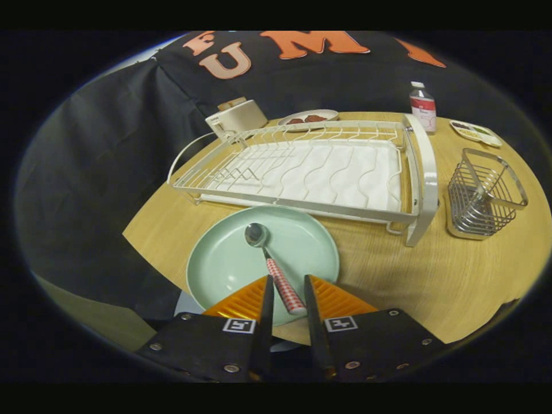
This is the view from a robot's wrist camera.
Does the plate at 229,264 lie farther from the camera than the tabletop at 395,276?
yes
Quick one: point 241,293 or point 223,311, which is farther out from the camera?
point 241,293
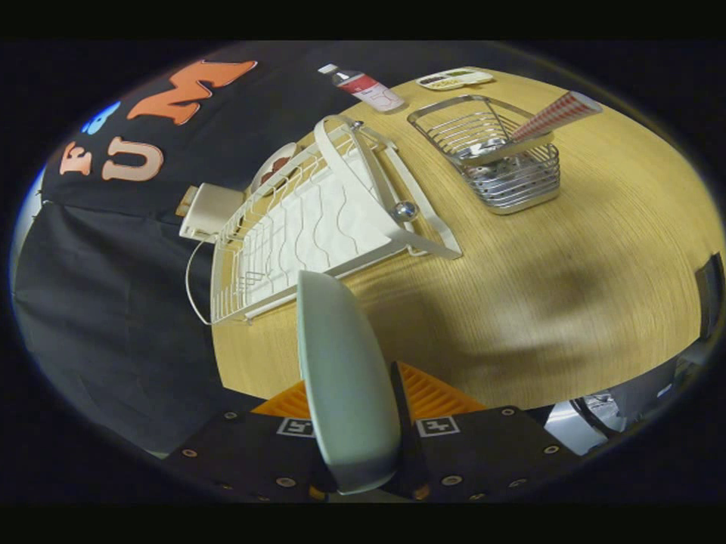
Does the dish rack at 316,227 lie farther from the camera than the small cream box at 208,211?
no
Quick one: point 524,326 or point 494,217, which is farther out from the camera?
point 494,217
